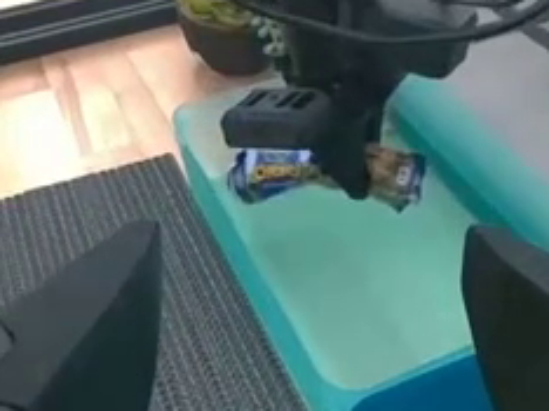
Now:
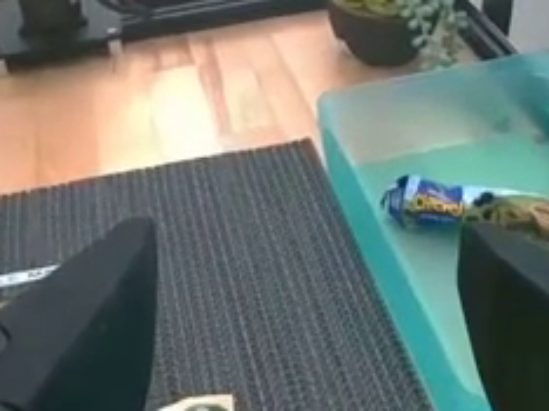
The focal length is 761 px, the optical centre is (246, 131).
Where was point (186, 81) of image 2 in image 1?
[43, 104]
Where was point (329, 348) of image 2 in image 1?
[201, 359]
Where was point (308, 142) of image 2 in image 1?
[169, 156]
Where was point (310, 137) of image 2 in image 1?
[171, 151]
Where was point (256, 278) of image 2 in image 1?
hidden
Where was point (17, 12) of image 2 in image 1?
out of view
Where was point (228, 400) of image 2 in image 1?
out of view
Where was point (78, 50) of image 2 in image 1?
out of view
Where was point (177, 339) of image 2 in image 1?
hidden
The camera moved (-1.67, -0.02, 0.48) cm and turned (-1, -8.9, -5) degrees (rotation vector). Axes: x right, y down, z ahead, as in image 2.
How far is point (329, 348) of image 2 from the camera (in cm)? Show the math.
In image 1: (201, 359)
Lens distortion: small
Corrected for the turn = (201, 359) rotated by (1, 8.9, 5) degrees = (300, 345)
Disparity in x = 300 - 329 = -29 px
Pixels from centre = 300 - 246 = 54 px
Depth = (focal length * move right - pixels from centre * move ahead) / disparity = (761 * (-1.67) - 54 * 0.48) / (-29) = (-1270.87 - 25.92) / (-29) = -1296.79 / (-29) = 44.7 cm
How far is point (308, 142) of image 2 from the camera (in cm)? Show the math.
In image 1: (169, 156)
Lens distortion: small
Corrected for the turn = (169, 156) rotated by (1, 8.9, 5) degrees = (286, 141)
Disparity in x = 286 - 308 = -22 px
Pixels from centre = 286 - 246 = 40 px
Depth = (focal length * move right - pixels from centre * move ahead) / disparity = (761 * (-1.67) - 40 * 0.48) / (-22) = (-1270.87 - 19.2) / (-22) = -1290.07 / (-22) = 58.6 cm
